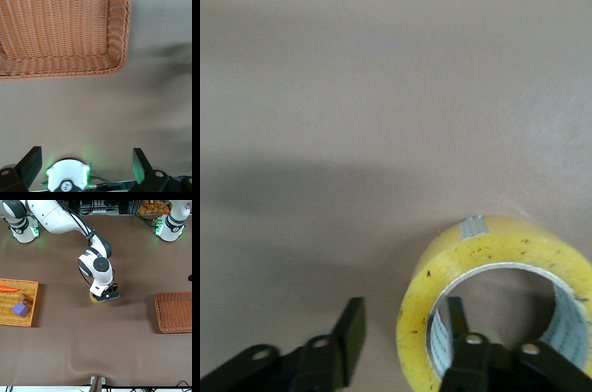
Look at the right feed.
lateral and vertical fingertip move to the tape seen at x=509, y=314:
6.3 centimetres right, 1.6 centimetres down
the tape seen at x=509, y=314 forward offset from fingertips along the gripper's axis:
2.9 centimetres
